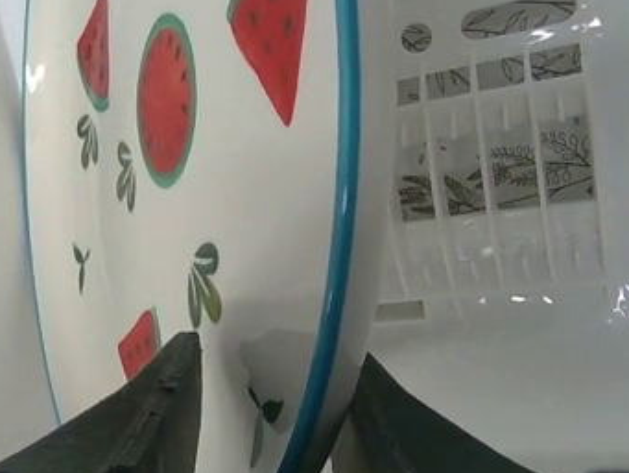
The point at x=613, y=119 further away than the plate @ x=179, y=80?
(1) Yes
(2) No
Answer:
(1)
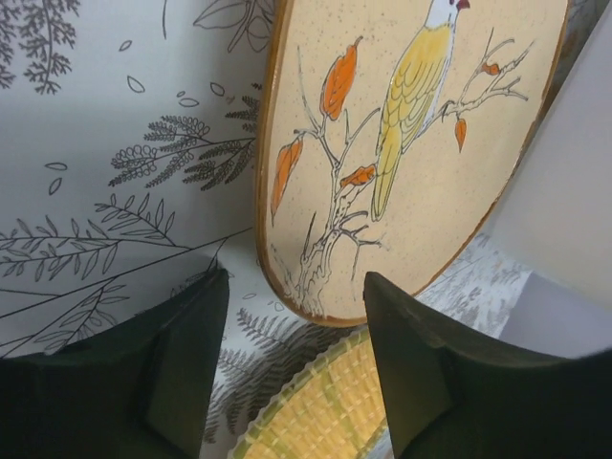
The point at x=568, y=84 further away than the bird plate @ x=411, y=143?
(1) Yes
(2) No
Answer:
(1)
